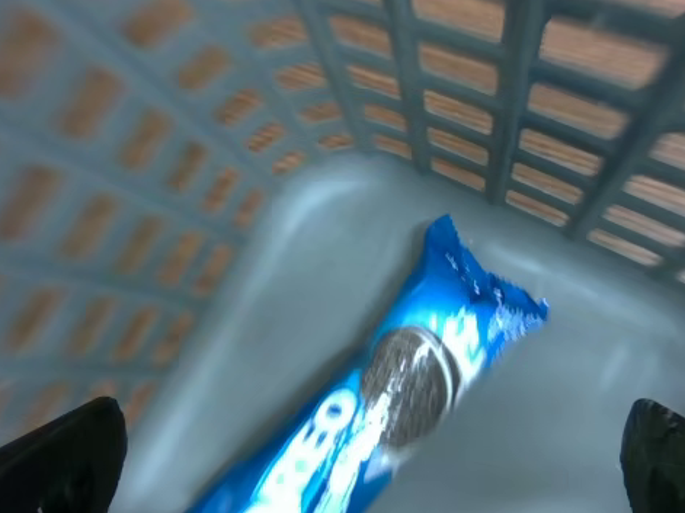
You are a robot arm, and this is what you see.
<question>Along the viewing direction, how far away is point 572,333?
A: 141 mm
B: 216 mm</question>
<answer>B</answer>
<question>Calculate the distance from point 572,333 to point 45,474.
A: 101 mm
B: 210 mm</question>
<answer>B</answer>
<question>What's the z-distance of point 624,406 from the camera?
A: 437 mm
B: 945 mm
C: 203 mm</question>
<answer>C</answer>
<question>Tell me whether point 45,474 is closer to the camera than point 540,384.
A: Yes
B: No</question>
<answer>A</answer>
<question>Estimate the distance that separates point 509,390 and point 272,236.
A: 140 mm
B: 51 mm
C: 85 mm</question>
<answer>A</answer>
